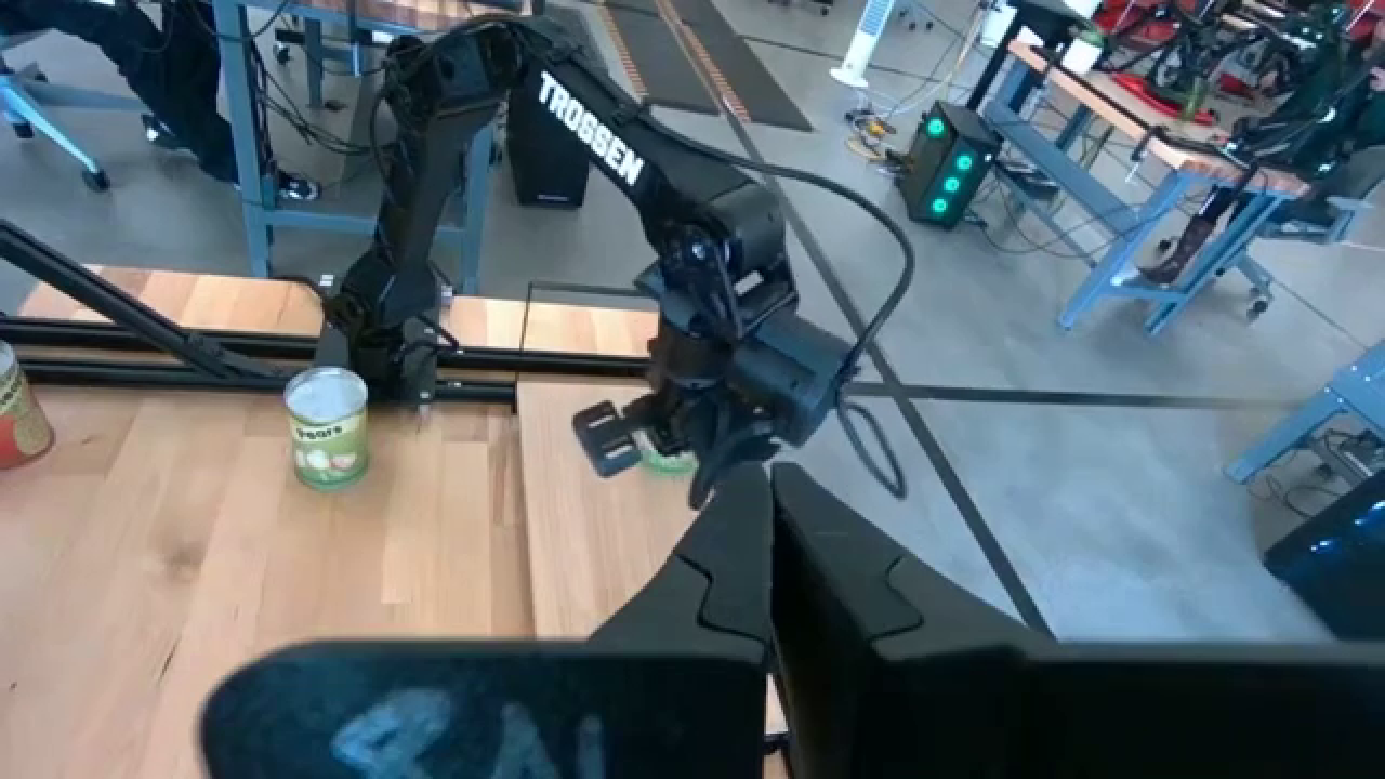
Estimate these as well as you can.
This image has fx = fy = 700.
The overall length of the can at (325, 392) works out to twelve centimetres.
Measured from the camera, the can at (325, 392) is sixty-four centimetres away.
